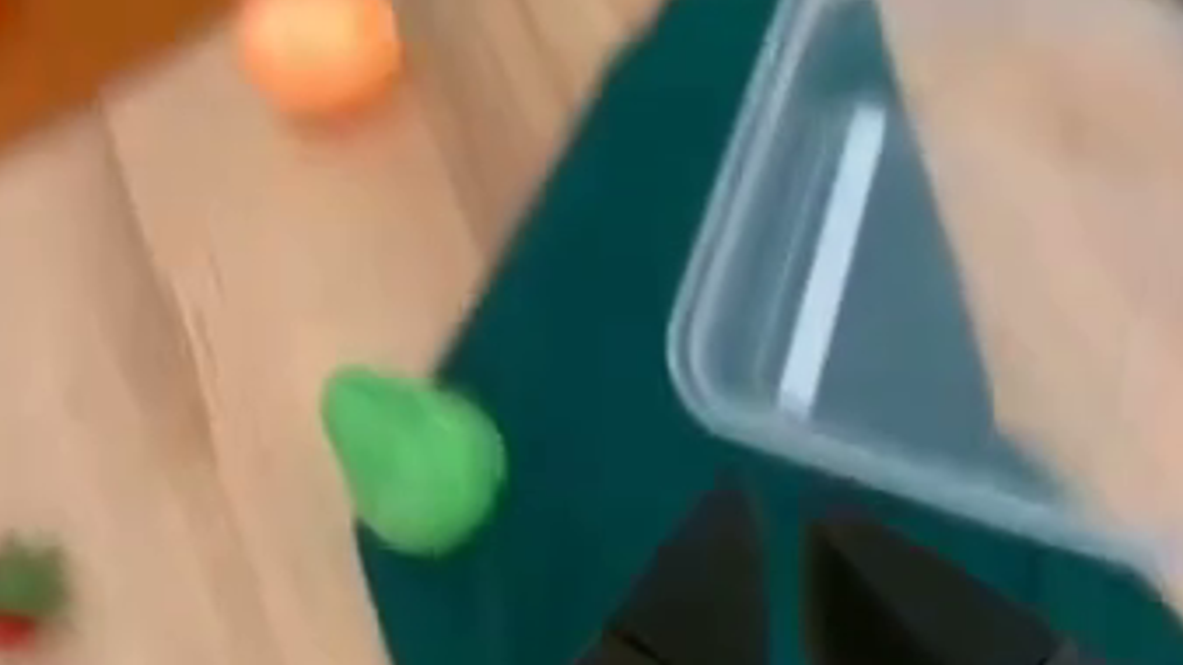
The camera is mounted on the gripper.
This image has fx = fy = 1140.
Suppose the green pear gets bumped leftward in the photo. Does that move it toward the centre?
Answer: no
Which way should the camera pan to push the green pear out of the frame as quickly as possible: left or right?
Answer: right
